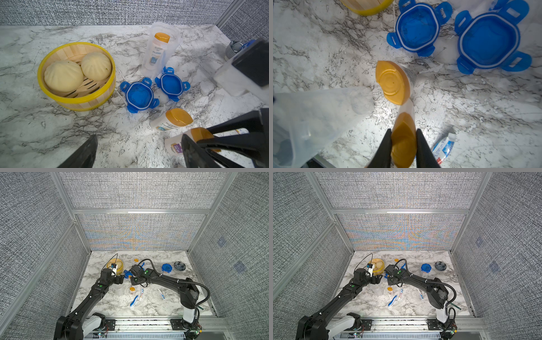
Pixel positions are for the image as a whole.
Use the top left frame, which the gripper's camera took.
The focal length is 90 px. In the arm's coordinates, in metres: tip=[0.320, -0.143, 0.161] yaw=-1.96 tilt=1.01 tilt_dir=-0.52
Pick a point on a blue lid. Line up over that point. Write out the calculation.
Blue lid: at (139, 96)
Going straight down, the gripper lands at: (124, 141)
Error right in the image ≈ 0.037 m
Error up in the image ≈ 0.112 m
Image right, in the arm's axes = (cos(yaw), sin(yaw)) = (cos(-1.96), sin(-1.96)) = (-0.379, -0.925)
Image up, in the arm's axes = (-sin(yaw), cos(yaw)) = (0.925, -0.379)
Move = error right × image right + error up × image up = 0.037 × (-0.379, -0.925) + 0.112 × (0.925, -0.379) = (0.090, -0.077) m
New position = tip + move = (0.320, -0.143) + (0.090, -0.077) = (0.410, -0.220) m
Length of the move = √(0.090² + (-0.077)²) = 0.118 m
Lined up before the move (within 0.02 m)? 0.118 ≥ 0.02, so no
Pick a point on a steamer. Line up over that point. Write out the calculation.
Steamer: at (75, 100)
Going straight down, the gripper lands at: (124, 141)
Error right in the image ≈ -0.107 m
Error up in the image ≈ 0.065 m
Image right, in the arm's axes = (cos(yaw), sin(yaw)) = (cos(-1.96), sin(-1.96)) = (-0.379, -0.925)
Image up, in the arm's axes = (-sin(yaw), cos(yaw)) = (0.925, -0.379)
Move = error right × image right + error up × image up = -0.107 × (-0.379, -0.925) + 0.065 × (0.925, -0.379) = (0.101, 0.074) m
New position = tip + move = (0.320, -0.143) + (0.101, 0.074) = (0.421, -0.069) m
Length of the move = √(0.101² + 0.074²) = 0.125 m
Lined up before the move (within 0.02 m)? 0.125 ≥ 0.02, so no
